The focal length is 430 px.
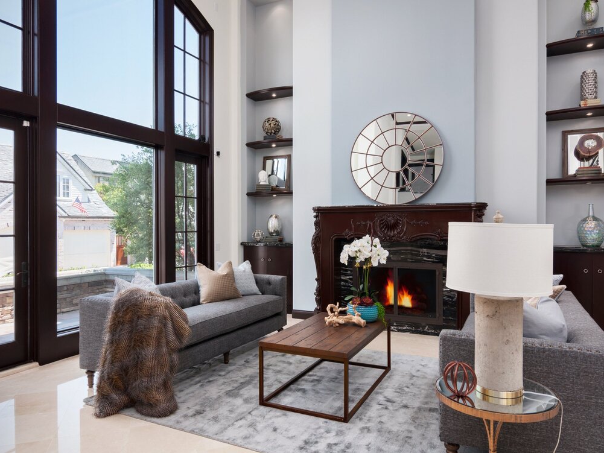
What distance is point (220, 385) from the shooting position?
3183mm

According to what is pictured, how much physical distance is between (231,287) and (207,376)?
3.21 feet

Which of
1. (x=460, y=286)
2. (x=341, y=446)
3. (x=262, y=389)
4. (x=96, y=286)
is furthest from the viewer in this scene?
(x=96, y=286)

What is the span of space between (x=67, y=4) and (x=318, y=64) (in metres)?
2.75

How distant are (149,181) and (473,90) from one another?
3.70 metres

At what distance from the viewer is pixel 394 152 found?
490 centimetres

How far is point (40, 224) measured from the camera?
3.66m

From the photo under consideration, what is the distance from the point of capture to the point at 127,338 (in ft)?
9.03

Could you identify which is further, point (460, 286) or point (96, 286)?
point (96, 286)

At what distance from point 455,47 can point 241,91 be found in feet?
9.58

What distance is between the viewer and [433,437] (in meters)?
2.41

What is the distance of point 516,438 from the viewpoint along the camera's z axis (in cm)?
196

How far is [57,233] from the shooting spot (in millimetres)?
3928

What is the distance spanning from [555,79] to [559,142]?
69 cm

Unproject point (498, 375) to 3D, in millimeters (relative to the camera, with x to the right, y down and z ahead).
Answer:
(787, 598, 1731)

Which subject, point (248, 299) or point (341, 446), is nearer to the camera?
point (341, 446)

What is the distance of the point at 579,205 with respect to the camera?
4.65m

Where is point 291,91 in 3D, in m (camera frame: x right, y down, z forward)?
(-0.14, -1.86, 5.97)

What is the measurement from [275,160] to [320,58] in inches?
60.5

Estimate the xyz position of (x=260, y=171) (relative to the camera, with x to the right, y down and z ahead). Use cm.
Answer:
(-61, -81, 631)

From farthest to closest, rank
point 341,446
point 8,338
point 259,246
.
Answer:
point 259,246 > point 8,338 > point 341,446

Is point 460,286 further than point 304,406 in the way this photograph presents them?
No

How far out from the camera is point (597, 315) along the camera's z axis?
4.29m
